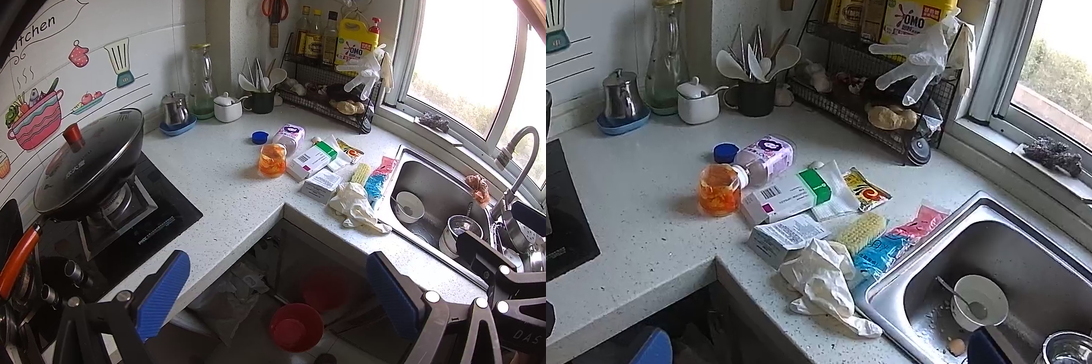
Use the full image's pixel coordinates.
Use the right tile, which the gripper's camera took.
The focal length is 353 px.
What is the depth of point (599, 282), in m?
0.382
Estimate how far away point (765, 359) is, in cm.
52.3
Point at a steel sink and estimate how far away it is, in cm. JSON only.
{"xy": [1021, 289], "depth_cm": 60.8}
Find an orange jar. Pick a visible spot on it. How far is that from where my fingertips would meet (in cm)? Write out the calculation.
Where the fingertips would meet: at (824, 324), depth: about 12.9 cm
Orange jar: at (719, 191), depth: about 47.3 cm
Forward = object depth - fingertip depth = 47.3 - 12.9 = 34.4 cm
Right of the fingertips: about -14.2 cm
Down from the fingertips: about -8.6 cm
Total distance = sqrt(forward^2 + right^2 + down^2) = sqrt(34.4^2 + (-14.2)^2 + (-8.6)^2) = 38.2 cm
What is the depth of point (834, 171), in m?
0.558
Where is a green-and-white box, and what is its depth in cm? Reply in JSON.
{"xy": [787, 197], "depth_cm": 50.7}
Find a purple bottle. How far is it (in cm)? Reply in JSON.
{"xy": [765, 157], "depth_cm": 54.1}
